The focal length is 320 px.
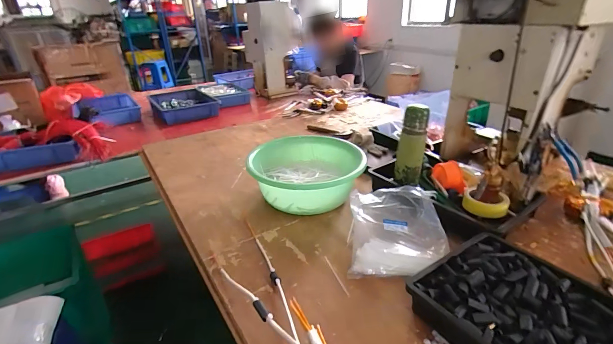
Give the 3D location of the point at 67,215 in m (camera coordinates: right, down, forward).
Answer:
(-1.620, 0.295, 2.169)

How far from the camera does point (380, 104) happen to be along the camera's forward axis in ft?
5.694

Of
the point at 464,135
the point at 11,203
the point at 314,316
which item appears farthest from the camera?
the point at 11,203

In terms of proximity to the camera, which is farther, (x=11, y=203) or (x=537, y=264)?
(x=11, y=203)

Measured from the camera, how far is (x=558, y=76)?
752 mm

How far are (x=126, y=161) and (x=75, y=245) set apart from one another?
3.941 feet

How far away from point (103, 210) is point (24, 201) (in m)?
0.508

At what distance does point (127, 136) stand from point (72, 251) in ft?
1.766

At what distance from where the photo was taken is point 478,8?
0.851m

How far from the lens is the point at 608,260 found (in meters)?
0.647

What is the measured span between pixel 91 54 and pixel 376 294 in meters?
1.978

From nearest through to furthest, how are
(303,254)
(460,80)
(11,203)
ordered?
(303,254) < (460,80) < (11,203)

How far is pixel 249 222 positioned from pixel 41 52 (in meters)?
1.652

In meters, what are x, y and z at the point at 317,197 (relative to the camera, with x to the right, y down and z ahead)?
(0.025, 0.061, 0.758)

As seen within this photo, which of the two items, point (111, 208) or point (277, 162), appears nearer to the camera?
point (277, 162)

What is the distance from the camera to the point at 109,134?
1298 mm

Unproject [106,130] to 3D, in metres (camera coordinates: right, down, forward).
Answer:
(-0.820, -0.172, 1.309)

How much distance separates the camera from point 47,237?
4.693 feet

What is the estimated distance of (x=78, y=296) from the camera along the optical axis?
49.31 inches

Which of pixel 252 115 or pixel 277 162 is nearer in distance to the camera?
pixel 277 162

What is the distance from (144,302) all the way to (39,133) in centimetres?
87.5

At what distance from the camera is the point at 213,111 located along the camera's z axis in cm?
162.1

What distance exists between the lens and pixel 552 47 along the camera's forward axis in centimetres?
70.6
